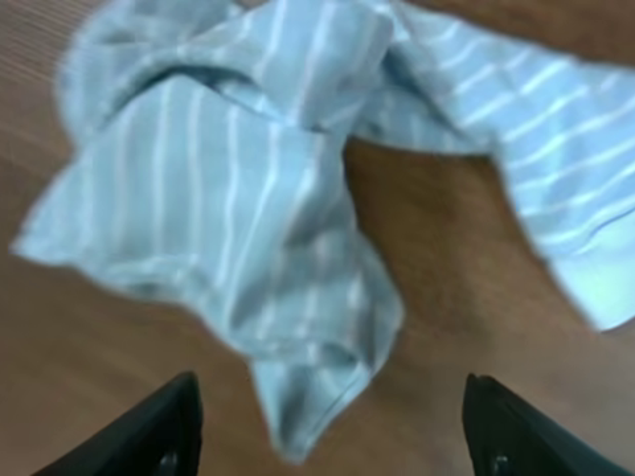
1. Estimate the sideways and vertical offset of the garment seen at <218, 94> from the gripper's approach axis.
left by 2.9 cm / up by 6.0 cm
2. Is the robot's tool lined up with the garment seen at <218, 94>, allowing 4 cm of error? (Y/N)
N
